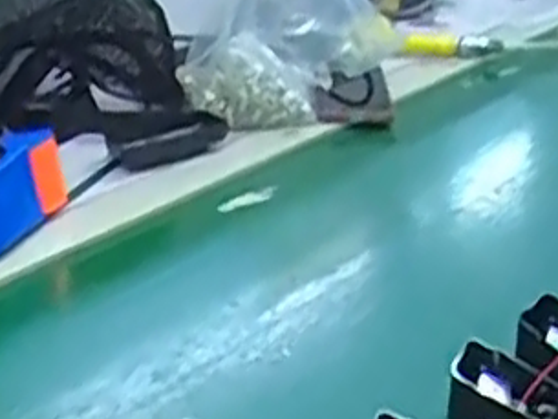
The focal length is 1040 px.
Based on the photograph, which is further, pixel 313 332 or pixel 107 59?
pixel 107 59

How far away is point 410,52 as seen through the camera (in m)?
1.36

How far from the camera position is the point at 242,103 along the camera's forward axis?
993 millimetres

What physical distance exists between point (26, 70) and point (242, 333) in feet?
1.54

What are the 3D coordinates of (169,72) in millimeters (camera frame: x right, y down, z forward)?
(-111, -139, 1041)

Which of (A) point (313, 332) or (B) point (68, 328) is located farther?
(B) point (68, 328)

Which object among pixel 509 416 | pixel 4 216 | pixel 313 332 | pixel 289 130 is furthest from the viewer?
pixel 289 130

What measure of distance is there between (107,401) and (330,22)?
1.570ft

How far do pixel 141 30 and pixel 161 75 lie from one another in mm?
52

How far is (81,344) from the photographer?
835 millimetres

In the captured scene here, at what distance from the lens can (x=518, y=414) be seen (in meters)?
0.60

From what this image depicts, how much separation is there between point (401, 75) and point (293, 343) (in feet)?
2.65

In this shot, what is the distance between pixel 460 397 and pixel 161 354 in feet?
0.64

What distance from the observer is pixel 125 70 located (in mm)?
1039

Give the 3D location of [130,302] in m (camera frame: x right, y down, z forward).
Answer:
(-0.120, 0.075, 0.835)

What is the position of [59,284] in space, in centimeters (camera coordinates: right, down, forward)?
(-17.5, 6.0, 82.2)

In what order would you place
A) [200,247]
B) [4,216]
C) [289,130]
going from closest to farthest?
[4,216] < [200,247] < [289,130]

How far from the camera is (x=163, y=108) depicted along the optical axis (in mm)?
1072

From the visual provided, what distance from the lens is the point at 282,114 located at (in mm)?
1009

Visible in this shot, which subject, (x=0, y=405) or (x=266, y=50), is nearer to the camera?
(x=0, y=405)

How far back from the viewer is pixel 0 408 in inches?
33.32

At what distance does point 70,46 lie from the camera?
103.6 centimetres

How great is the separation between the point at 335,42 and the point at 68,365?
0.39 metres
